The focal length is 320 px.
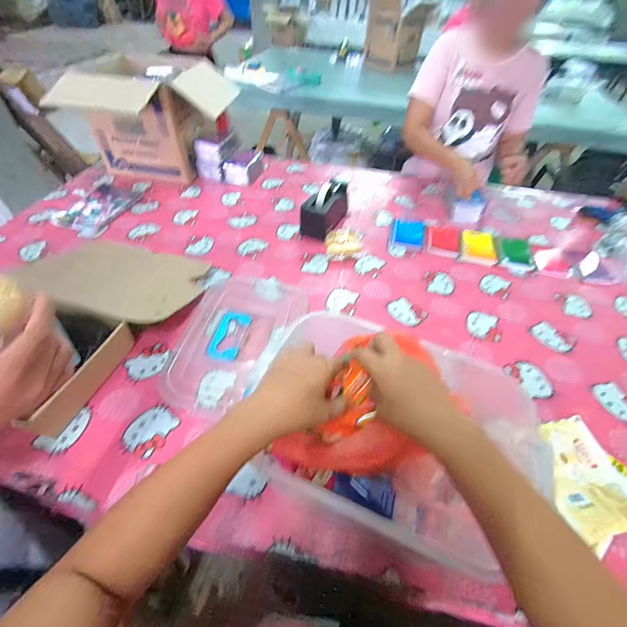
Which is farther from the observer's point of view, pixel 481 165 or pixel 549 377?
pixel 481 165

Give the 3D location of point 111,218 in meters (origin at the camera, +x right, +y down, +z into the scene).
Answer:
(-0.605, -0.285, 0.957)

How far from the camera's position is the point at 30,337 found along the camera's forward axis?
0.902 ft

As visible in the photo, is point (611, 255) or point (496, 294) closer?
point (496, 294)

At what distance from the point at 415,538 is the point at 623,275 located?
88.2cm

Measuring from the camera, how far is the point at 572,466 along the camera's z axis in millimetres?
509

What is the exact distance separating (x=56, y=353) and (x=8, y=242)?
859mm

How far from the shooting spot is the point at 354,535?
17.72 inches

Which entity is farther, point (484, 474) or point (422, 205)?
point (422, 205)

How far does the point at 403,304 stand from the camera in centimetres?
75.1

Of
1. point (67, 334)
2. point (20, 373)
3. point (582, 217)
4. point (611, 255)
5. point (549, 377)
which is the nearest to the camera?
point (20, 373)

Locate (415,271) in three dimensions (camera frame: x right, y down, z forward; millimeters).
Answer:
(266, -109, 834)

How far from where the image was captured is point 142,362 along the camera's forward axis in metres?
0.62

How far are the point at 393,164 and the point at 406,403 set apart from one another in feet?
8.50

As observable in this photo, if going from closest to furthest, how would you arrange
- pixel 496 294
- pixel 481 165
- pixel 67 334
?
pixel 67 334, pixel 496 294, pixel 481 165

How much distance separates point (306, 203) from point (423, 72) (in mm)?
641

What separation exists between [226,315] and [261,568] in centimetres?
44.6

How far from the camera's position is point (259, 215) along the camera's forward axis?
3.225 ft

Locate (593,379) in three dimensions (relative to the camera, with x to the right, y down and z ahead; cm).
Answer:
(55.9, 13.2, 63.6)

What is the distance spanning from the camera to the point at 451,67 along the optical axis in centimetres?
100.5

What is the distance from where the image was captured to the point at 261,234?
0.92 metres

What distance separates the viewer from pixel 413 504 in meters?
0.45

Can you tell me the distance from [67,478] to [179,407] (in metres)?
0.18
